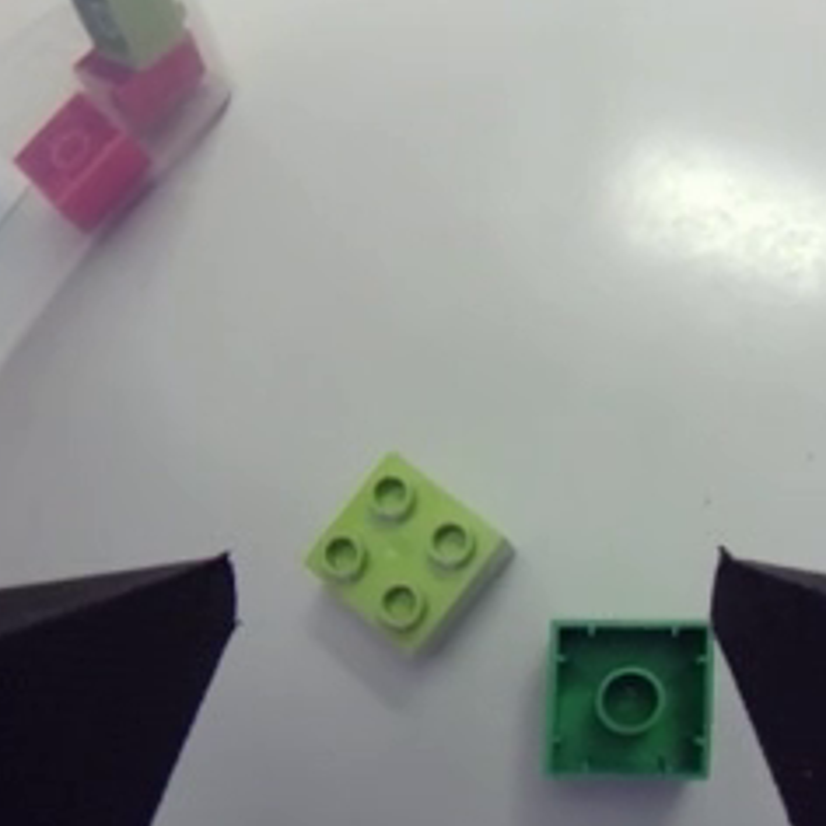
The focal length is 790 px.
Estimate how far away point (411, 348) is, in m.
0.20
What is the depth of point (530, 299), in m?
0.20
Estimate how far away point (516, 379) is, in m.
0.19
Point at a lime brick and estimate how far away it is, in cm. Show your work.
Pixel: (407, 554)
Opposite edges: (346, 508), (467, 604)
Size in pixels = √((467 − 346)² + (604 − 508)²) = 154 px
Physical size ≈ 3.3 cm
Depth = focal length × physical size / size in pixels = 790 × 3.3 / 154 = 16.9 cm
